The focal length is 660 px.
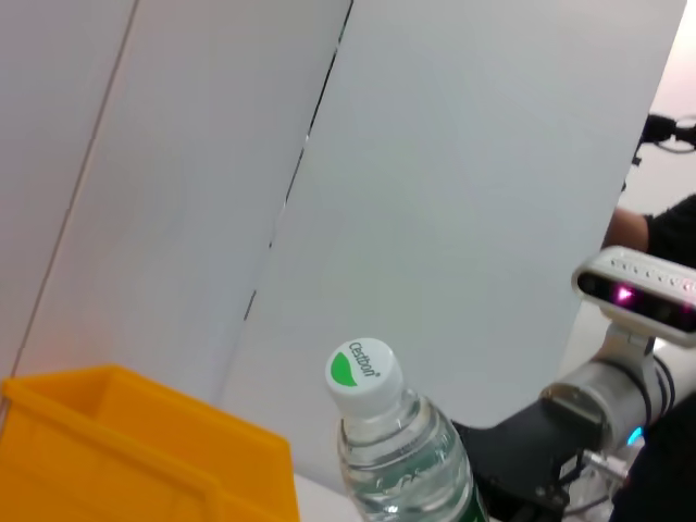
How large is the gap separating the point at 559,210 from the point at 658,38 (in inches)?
9.24

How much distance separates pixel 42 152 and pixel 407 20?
1.785 feet

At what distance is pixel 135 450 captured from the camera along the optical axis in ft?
1.486

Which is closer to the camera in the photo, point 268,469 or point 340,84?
point 268,469

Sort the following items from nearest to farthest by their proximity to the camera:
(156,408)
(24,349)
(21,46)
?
(21,46), (24,349), (156,408)

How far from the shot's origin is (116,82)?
1.605 ft

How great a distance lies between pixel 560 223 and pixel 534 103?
15.1 cm

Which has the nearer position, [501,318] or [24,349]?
[24,349]

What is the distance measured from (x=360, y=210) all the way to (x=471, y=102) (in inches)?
7.60

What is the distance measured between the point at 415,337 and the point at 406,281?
0.073m

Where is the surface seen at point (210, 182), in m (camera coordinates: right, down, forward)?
(-0.131, -0.082, 0.669)

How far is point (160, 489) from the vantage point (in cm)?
44.9

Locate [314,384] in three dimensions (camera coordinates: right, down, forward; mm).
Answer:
(-33, 157, 857)

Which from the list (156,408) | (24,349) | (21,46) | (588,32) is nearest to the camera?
(21,46)

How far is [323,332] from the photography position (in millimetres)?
857

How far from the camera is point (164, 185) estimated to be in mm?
594

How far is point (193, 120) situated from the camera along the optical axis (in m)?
0.599

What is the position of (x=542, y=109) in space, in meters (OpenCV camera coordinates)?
(0.248, -0.190, 0.822)

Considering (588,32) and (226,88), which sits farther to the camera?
(588,32)

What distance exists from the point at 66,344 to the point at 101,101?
20.0 cm

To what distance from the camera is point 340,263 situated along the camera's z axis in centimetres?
85.6

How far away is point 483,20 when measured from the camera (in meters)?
0.832

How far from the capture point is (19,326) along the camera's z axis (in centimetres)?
48.7
